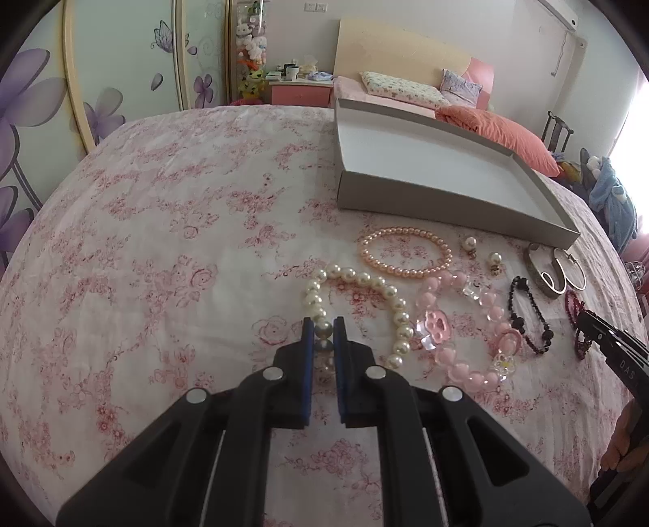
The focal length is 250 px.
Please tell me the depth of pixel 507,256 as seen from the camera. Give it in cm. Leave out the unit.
18.8
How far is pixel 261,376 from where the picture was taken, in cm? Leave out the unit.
7.1
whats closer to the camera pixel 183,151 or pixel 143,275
pixel 143,275
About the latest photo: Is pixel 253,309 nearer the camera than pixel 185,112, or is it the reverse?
pixel 253,309
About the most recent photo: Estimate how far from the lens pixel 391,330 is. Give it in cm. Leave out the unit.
13.7
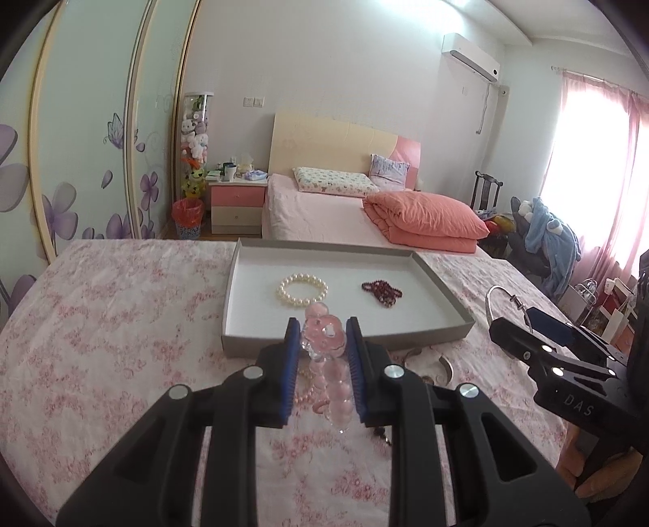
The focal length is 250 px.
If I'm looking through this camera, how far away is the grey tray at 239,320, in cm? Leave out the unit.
27.9
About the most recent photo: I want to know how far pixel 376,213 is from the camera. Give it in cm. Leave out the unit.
156.5
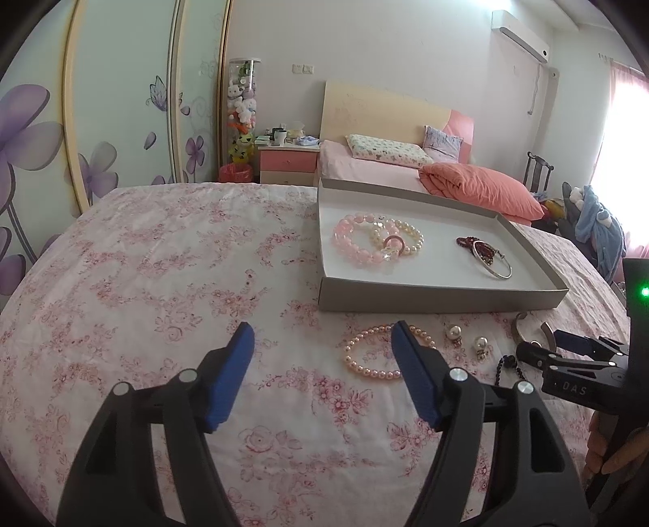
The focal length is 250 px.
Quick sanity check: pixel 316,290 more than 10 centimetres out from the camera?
Yes
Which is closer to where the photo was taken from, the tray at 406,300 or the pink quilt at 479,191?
tray
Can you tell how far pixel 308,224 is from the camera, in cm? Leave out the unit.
29.5
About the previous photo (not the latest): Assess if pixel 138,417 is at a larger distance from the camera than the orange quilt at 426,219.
No
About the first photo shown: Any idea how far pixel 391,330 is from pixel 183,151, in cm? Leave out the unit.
27.7
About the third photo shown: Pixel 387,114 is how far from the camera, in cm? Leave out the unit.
180.7
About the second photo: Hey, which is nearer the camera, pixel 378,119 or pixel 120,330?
pixel 120,330
